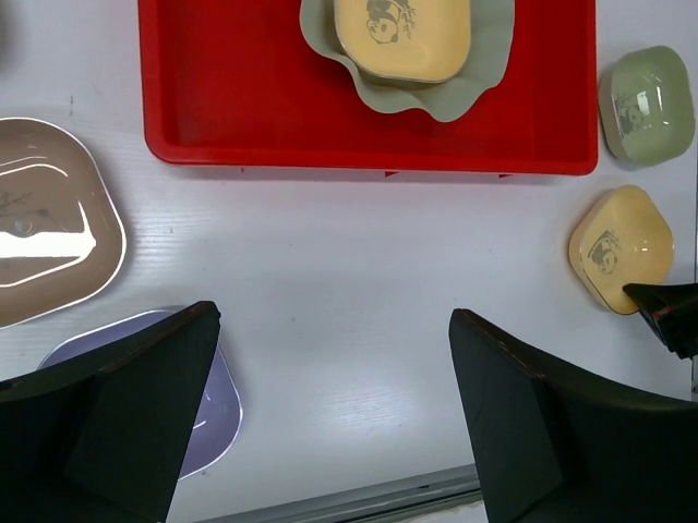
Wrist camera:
Say whether the lavender dish at column 213, row 409 sits closer to the lens than the gripped yellow dish at column 616, row 245 does.
=> Yep
Say whether the olive-green dish at column 647, row 104 sits closer to the lens than the surface at column 238, row 399 does.
=> Nope
Say whether the surface at column 324, row 417 sits closer to the lens than the surface at column 609, row 500 does.
=> Nope
Say whether the tan-brown dish at column 44, row 223 sits closer to the lens than the surface at column 43, row 427 does.
=> Nope
Say whether the surface at column 59, row 359 sits closer to the lens than the bin at column 240, row 87 does.
=> Yep
Say whether the surface at column 422, row 428 sits closer to the lens than the surface at column 133, row 129 does.
=> Nope
